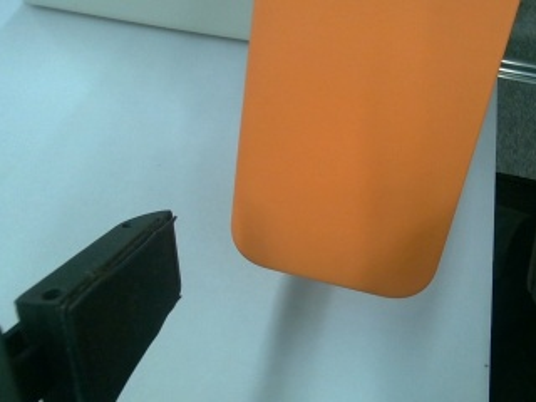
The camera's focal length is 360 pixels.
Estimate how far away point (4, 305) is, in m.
0.179
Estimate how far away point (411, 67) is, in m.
0.104
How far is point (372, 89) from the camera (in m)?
0.107
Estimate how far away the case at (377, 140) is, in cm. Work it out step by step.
True size: about 7.3 cm
Endpoints: (242, 126), (473, 151)
Size in the image = sqrt((473 - 242)^2 + (151 - 126)^2) = 232 px
Depth = focal length * true size / size in the image = 360 * 7.3 / 232 = 11.3 cm
